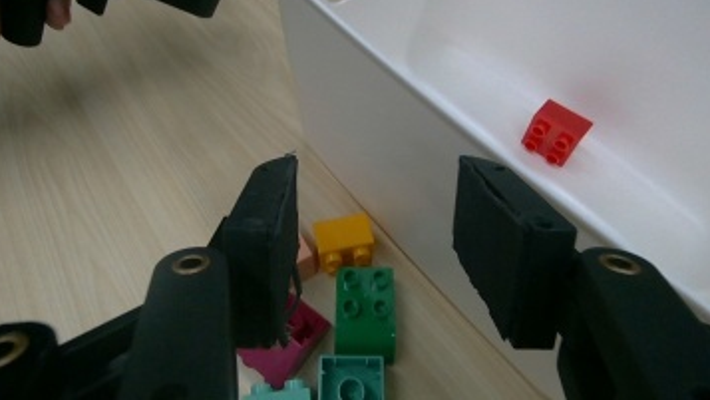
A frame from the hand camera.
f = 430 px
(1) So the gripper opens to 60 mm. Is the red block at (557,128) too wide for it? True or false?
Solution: false
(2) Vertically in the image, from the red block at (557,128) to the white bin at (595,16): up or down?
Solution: up
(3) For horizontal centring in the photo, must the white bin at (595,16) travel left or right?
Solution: left
